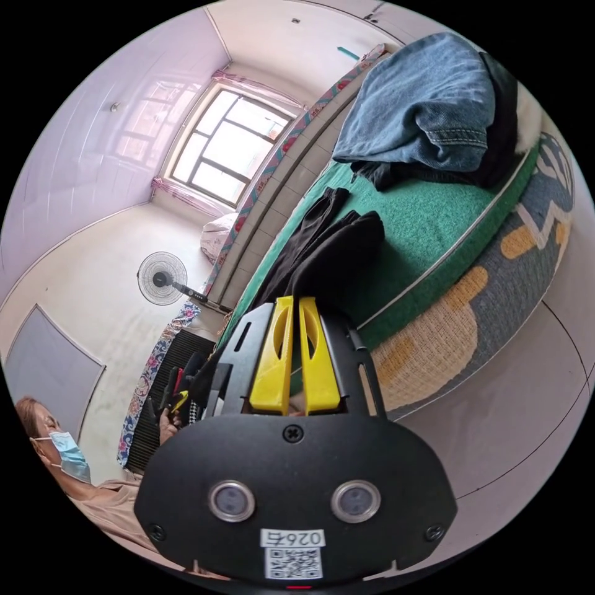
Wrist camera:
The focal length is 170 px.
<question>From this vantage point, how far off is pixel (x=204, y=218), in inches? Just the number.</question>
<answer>123.2</answer>
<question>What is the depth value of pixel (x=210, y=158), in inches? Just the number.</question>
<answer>98.1</answer>
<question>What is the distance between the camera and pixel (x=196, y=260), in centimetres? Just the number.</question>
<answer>275.0</answer>
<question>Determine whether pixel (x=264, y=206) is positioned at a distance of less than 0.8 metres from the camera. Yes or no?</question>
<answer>no</answer>
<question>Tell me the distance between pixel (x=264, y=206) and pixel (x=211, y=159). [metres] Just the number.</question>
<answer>2.544</answer>
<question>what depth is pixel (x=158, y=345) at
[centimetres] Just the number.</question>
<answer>149.3</answer>
